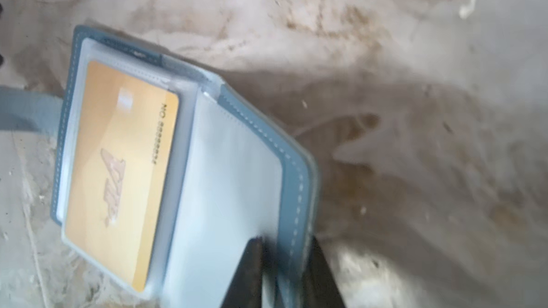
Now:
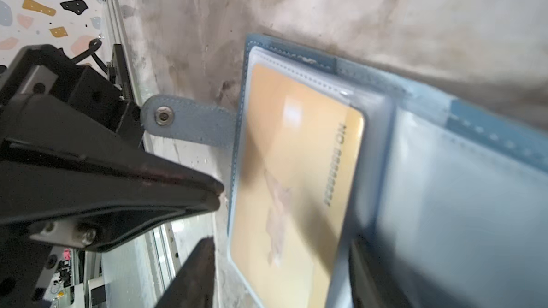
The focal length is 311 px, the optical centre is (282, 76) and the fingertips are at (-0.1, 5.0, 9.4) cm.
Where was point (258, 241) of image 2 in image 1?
[95, 211]
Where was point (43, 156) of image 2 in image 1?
out of view
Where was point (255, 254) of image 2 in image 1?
[92, 223]
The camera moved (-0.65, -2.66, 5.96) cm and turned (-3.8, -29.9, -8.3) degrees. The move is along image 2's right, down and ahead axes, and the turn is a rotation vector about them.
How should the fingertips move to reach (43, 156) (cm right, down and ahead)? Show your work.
Same point in image 1: out of view, so can't triangulate
Depth ≈ 11.8 cm
Right of the camera = (x − centre x) × depth / focal length = (43 − 282) × 11.8 / 311 = -9.1 cm
Down from the camera = (y − centre y) × depth / focal length = (156 − 76) × 11.8 / 311 = 3.0 cm
Offset = (right, down, depth) − fingertips = (-9.1, 3.0, 11.8) − (-0.1, 5.0, 9.4) = (-9.0, -2.0, 2.4) cm
Would the fingertips close on that exact spot? no
